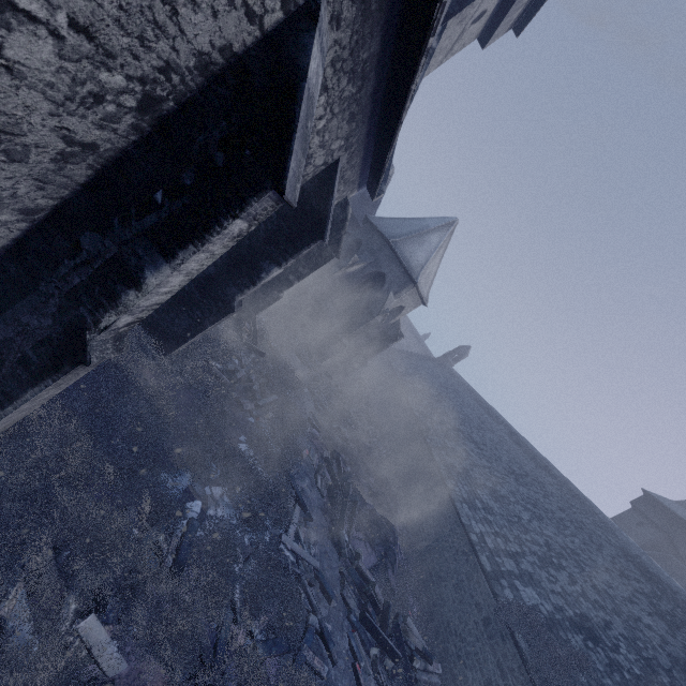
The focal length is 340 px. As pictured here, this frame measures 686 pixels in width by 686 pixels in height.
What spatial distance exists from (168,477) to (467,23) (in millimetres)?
15471

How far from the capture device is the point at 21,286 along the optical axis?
3213 mm

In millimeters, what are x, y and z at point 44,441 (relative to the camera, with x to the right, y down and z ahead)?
(-3971, 1305, 4562)

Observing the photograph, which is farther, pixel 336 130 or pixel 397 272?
pixel 397 272

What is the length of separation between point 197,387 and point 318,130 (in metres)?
6.38

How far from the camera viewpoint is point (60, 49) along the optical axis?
1.91 m

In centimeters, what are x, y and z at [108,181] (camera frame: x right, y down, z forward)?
(-206, -142, 302)

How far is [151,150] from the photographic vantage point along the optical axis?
2.96 meters

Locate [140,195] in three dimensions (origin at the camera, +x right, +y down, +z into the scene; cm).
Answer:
(-179, -131, 304)

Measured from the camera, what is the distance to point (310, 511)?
1007cm

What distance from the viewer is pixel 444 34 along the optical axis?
10.8m

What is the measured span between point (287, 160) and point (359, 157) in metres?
5.58

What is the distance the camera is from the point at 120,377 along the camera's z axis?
616 cm

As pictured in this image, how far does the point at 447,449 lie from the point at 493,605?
1067 centimetres

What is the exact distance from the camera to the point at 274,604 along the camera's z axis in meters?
6.34

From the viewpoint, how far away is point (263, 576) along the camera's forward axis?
21.8ft

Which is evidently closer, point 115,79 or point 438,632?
point 115,79

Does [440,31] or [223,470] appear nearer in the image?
[223,470]

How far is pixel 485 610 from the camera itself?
39.9 ft

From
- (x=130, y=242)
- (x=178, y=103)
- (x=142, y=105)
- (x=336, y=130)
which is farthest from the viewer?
(x=336, y=130)

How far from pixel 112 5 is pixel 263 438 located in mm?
8640

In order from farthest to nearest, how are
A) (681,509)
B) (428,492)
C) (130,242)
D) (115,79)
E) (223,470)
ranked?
(681,509) > (428,492) > (223,470) > (130,242) > (115,79)

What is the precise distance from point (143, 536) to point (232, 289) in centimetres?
471
